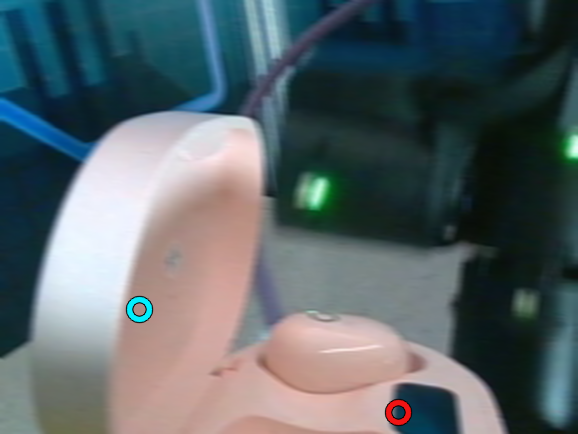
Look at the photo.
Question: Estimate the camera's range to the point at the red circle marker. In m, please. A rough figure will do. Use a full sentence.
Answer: The point at the red circle marker sits 0.08 m from the camera.

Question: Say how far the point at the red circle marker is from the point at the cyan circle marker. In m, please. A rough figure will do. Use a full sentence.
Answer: The Euclidean distance from the point at the red circle marker to the point at the cyan circle marker measures 0.03 m.

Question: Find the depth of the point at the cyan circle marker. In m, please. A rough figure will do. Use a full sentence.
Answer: The point at the cyan circle marker appears at a camera distance of 0.07 m.

